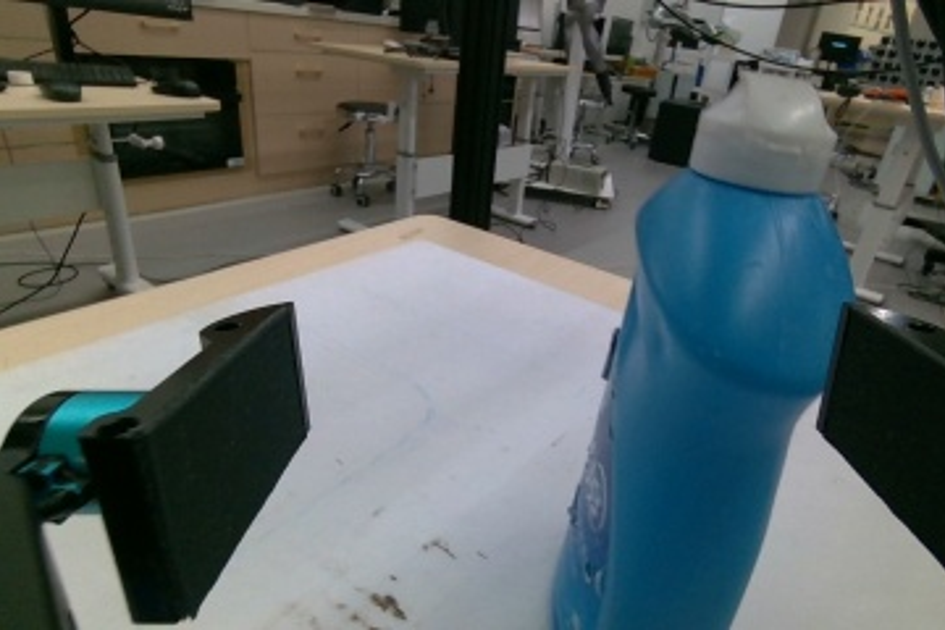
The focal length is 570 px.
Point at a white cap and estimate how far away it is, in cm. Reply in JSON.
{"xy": [765, 140], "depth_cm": 12.8}
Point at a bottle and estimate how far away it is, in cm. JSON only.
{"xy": [741, 287], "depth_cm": 12.5}
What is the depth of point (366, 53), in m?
2.06
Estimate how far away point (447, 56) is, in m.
2.19
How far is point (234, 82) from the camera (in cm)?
241.9
